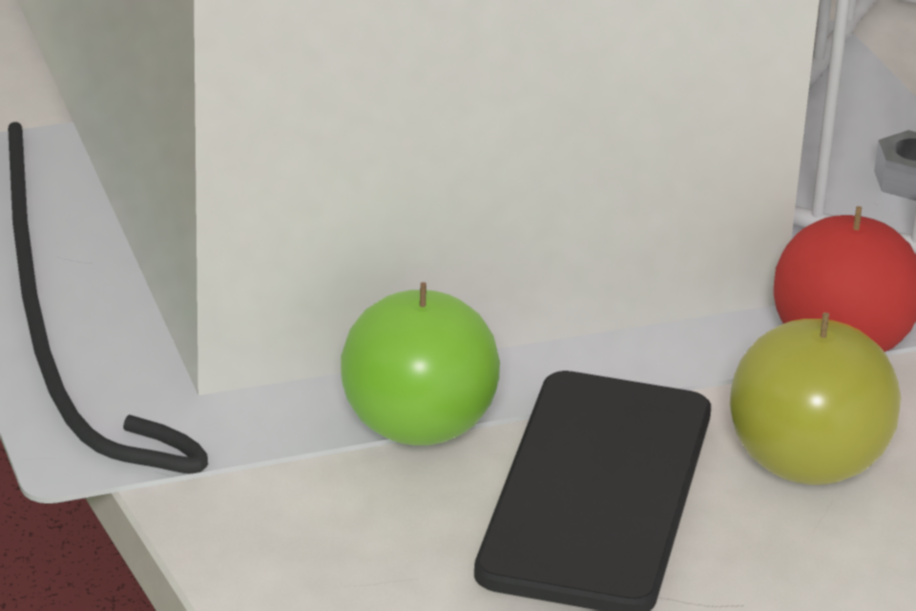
Depth of the phone at pixel [594, 494] from the viewer, in centimetres? Number only.
Answer:
115.0
What's the depth to point [121, 328], in centimetres? Number only.
Answer:
124.9
Point [468, 315] is how far from the camera, in centimetres? Number only.
Answer:
117.0
What is the direct line distance between the phone at pixel [594, 494] and point [468, 315], in centimetres? Number only.
Answer:
8.6
Estimate depth: point [233, 170]. Use centimetres. Number only.
Answer:
115.9
Say how far point [114, 141] is from point [121, 328]. Use centimetres. Number only.
Answer:
9.9
